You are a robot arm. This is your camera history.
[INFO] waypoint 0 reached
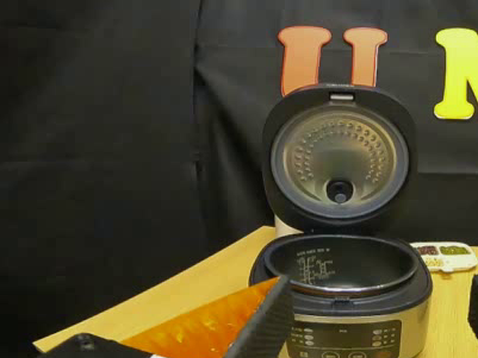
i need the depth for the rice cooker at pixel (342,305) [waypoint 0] 14.7 in
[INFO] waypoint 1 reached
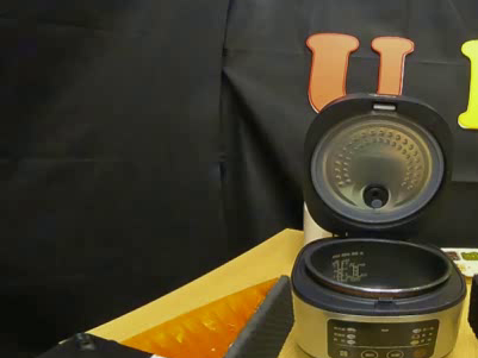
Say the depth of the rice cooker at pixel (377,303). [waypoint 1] 15.0 in
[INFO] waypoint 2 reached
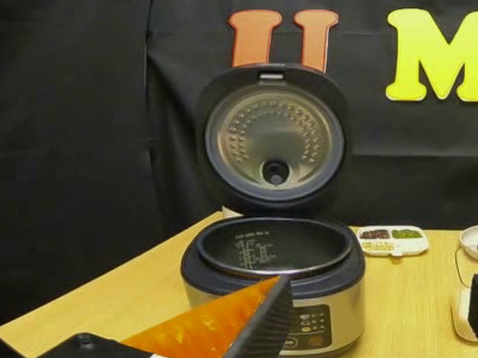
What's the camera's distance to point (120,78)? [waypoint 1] 36.5 in
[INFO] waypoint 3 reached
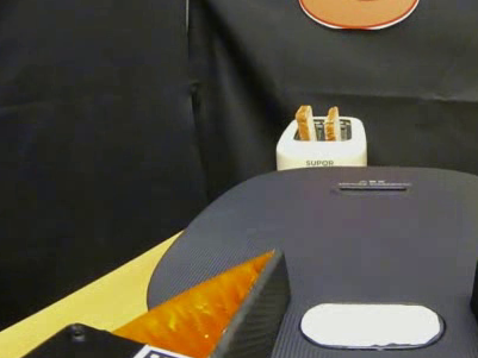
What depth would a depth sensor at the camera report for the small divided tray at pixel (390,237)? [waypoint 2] 31.5 in
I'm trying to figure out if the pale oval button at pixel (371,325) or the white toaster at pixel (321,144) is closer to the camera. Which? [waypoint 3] The pale oval button
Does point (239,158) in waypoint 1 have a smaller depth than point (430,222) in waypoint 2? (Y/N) N
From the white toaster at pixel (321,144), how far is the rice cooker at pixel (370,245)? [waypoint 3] 13.3 in
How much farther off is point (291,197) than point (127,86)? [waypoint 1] 7.6 in
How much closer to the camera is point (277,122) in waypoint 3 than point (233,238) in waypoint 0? 14.5 in
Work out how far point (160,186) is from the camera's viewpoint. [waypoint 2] 47.5 in
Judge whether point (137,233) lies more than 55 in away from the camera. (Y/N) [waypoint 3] N
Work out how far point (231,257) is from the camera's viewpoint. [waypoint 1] 50.2 in
